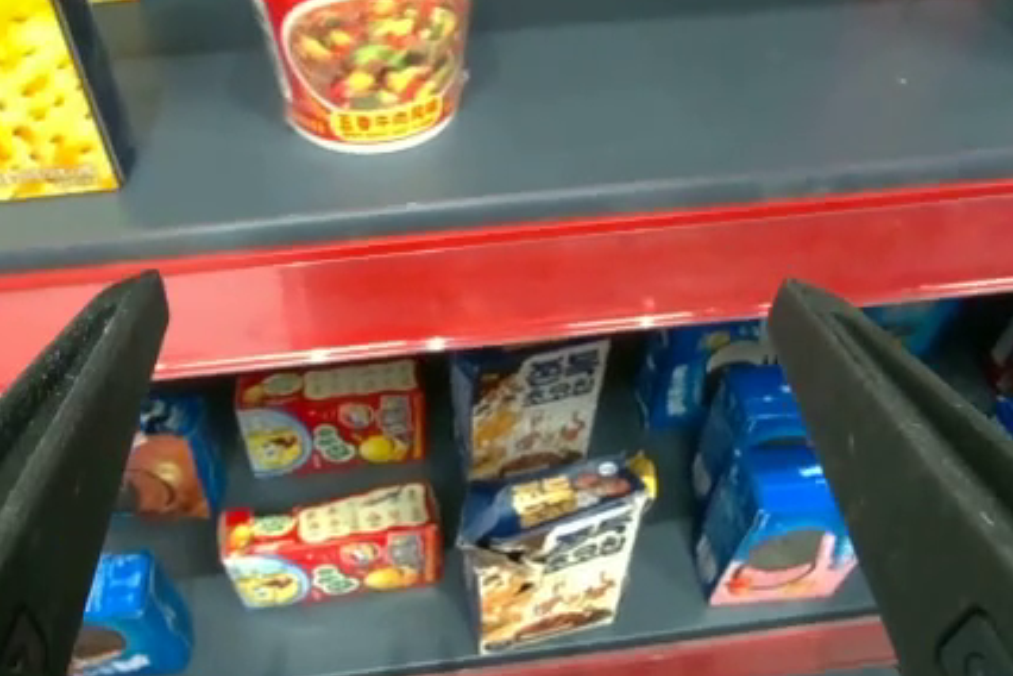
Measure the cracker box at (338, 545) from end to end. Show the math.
Actual size ≈ 14.9 cm
Edges: (224, 563), (438, 530)
Apparent size = √((438 - 224)² + (563 - 530)²) = 217 px
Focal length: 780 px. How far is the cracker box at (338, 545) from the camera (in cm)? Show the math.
Distance from the camera = focal length · actual size / apparent size = 780 · 14.9 / 217 = 53.6 cm
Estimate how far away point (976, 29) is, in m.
0.332
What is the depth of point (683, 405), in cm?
65.3
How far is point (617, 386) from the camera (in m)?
0.697
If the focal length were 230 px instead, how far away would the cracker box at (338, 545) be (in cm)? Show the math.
Distance from the camera = focal length · actual size / apparent size = 230 · 14.9 / 217 = 15.8 cm
